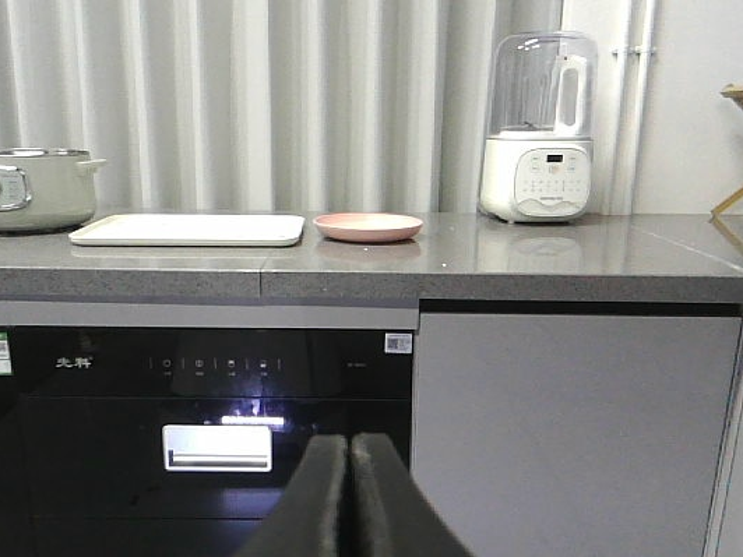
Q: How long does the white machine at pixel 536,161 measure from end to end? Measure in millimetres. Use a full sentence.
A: Measured along its longest side, the white machine at pixel 536,161 is about 360 mm.
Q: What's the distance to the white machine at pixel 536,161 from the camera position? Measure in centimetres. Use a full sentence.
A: Measured from the camera, the white machine at pixel 536,161 is 133.8 cm away.
